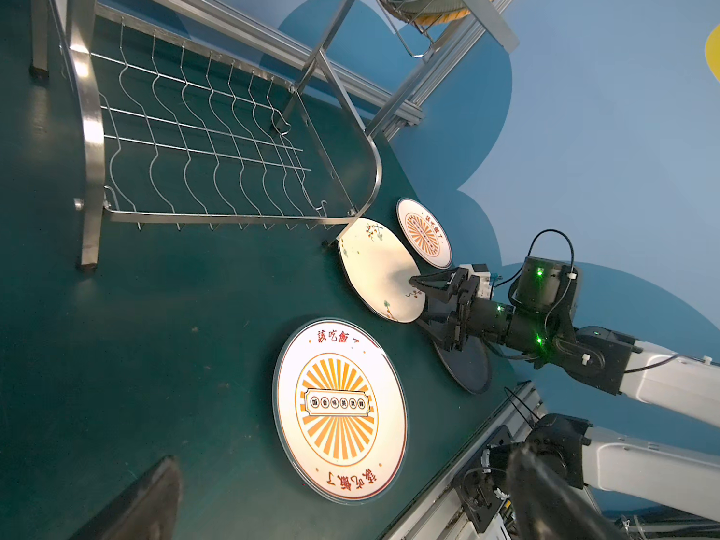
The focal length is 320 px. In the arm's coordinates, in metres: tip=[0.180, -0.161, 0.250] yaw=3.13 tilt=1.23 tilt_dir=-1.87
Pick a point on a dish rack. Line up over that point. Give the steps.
Dish rack: at (198, 152)
Going straight down, the gripper lands at: (150, 508)
Offset right in the picture ≈ -0.065 m, after correcting for the viewing angle (in raw pixels, the point is right of the landing spot)
Offset up in the picture ≈ 0.355 m
Picture right, in the arm's axes = (cos(yaw), sin(yaw)) = (cos(3.13), sin(3.13)) = (-1.000, 0.012)
Picture up, in the arm's axes = (-sin(yaw), cos(yaw)) = (-0.012, -1.000)
Move = offset right × picture right + offset up × picture up = -0.065 × (-1.000, 0.012) + 0.355 × (-0.012, -1.000) = (0.061, -0.356) m
Target = tip + move = (0.180, -0.161) + (0.061, -0.356) = (0.241, -0.517) m
Distance to move = √(0.061² + (-0.356)²) = 0.361 m
Lined up before the move (within 0.02 m)? 0.361 ≥ 0.02, so no
